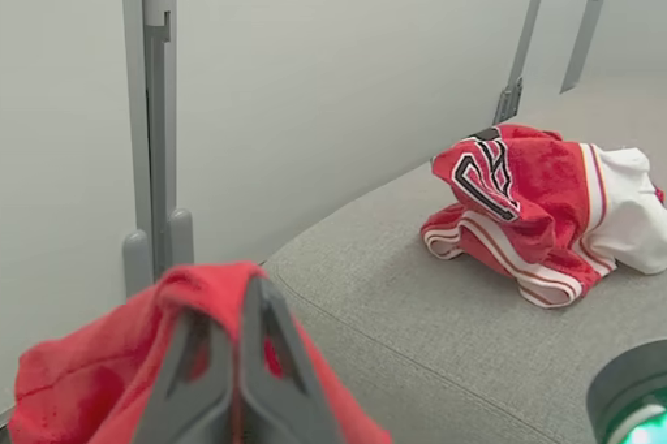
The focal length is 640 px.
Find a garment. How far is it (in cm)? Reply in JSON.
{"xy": [560, 216], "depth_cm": 49.4}
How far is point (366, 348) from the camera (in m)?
0.507
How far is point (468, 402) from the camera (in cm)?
45.4
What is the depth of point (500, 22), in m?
1.433
